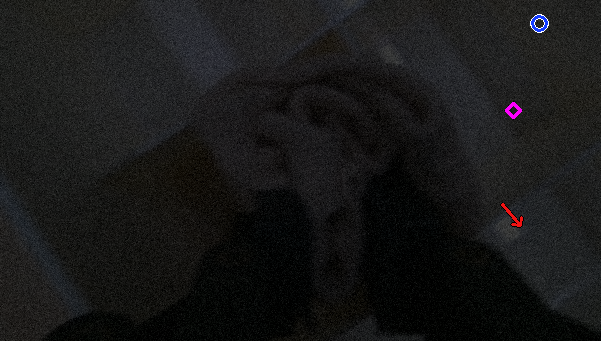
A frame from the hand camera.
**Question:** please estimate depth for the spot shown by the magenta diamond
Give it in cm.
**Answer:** 13.7 cm.

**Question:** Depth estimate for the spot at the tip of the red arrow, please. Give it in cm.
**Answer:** 13.7 cm.

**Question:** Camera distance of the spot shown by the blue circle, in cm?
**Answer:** 12.3 cm.

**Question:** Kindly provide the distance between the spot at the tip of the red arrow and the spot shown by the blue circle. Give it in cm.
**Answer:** 6.4 cm.

